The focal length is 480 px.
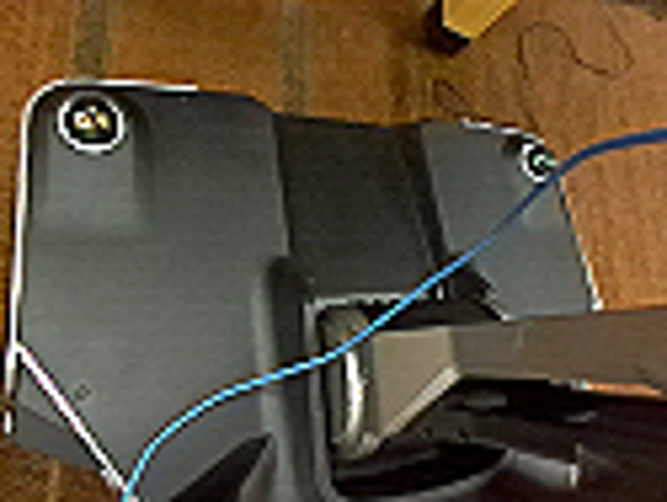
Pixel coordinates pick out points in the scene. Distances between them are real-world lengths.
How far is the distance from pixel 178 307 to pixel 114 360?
64 millimetres

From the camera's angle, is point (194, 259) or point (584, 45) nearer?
point (194, 259)

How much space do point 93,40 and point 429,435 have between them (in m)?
0.722

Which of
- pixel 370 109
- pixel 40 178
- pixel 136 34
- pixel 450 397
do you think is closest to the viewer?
pixel 450 397

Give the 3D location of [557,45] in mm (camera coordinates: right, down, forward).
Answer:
(553, -508, 1180)

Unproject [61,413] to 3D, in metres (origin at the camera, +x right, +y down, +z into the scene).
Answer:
(-0.206, 0.123, 0.372)

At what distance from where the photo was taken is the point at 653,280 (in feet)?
3.788

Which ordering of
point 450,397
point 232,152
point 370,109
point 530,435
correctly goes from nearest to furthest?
point 530,435 → point 450,397 → point 232,152 → point 370,109

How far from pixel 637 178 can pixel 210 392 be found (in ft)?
4.017

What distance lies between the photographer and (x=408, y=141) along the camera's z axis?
613 millimetres

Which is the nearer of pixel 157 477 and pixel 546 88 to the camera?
pixel 157 477

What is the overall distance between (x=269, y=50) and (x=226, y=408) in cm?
65.7

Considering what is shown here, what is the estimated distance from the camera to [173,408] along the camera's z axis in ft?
1.285

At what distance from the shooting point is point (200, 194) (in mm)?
461

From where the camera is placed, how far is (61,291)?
1.293ft

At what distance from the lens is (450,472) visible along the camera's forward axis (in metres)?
0.460

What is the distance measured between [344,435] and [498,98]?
90.7 cm

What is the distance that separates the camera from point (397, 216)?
58.4cm

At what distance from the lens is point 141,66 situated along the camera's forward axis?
2.450 ft

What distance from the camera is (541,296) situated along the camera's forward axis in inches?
23.68

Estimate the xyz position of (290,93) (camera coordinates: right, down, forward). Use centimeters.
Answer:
(-7.4, -27.6, 84.9)

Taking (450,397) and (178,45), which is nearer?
(450,397)

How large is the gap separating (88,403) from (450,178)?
17.68 inches
